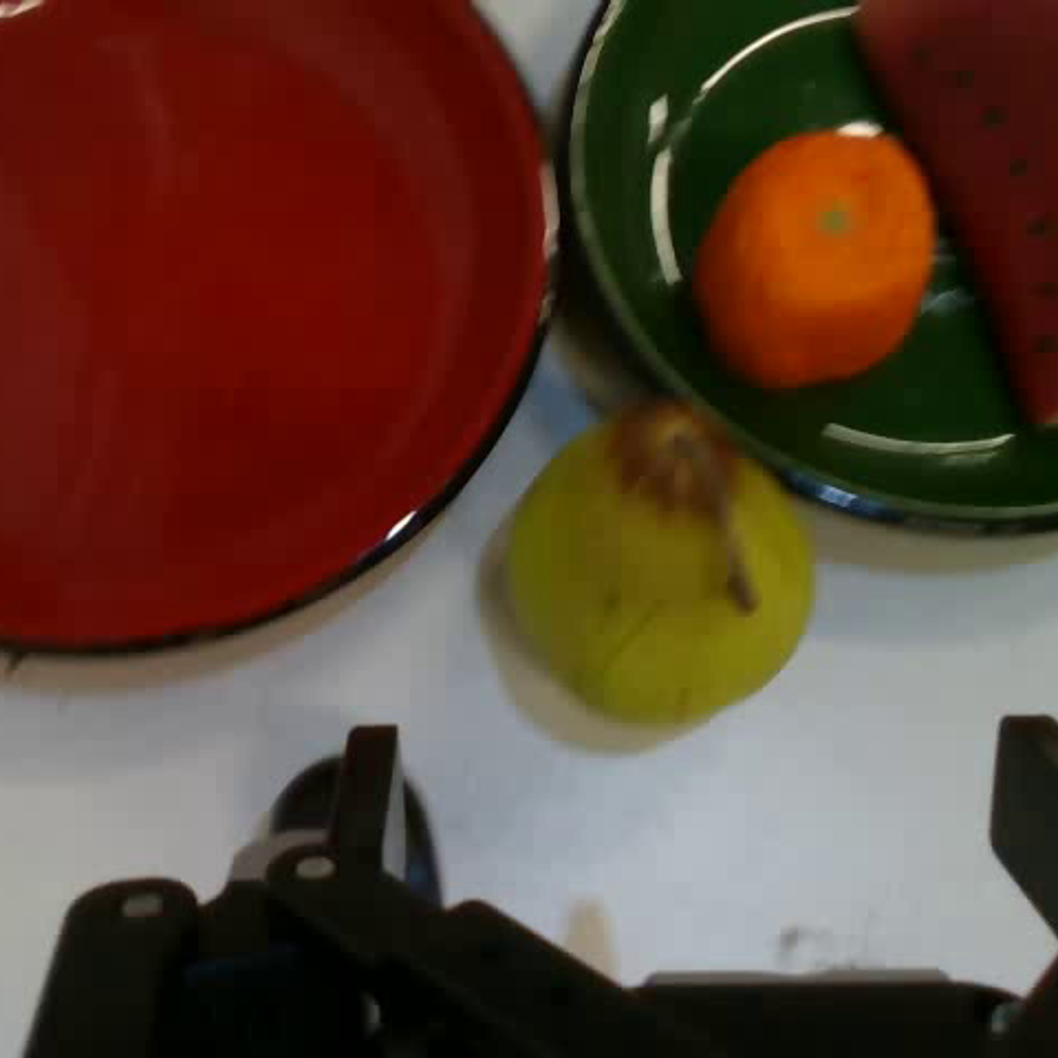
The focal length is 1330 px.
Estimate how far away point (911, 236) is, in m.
0.359
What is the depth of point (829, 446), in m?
0.389
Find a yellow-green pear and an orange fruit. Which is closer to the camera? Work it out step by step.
Yellow-green pear: at (657, 545), depth ≈ 29.9 cm
Orange fruit: at (814, 263), depth ≈ 35.7 cm
Comparison: 29.9 < 35.7
Answer: yellow-green pear
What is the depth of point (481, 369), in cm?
37.4
